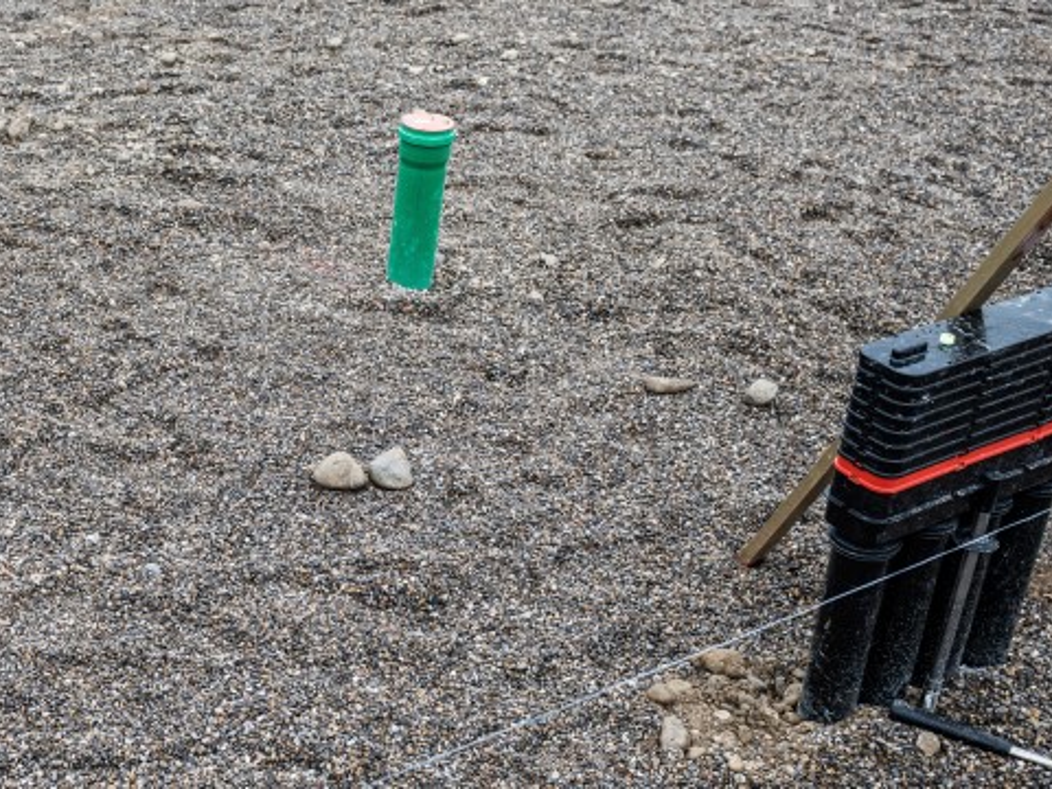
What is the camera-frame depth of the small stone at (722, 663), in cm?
325.0
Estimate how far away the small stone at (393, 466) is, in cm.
382.8
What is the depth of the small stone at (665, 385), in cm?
437.5
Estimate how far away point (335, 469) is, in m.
3.79
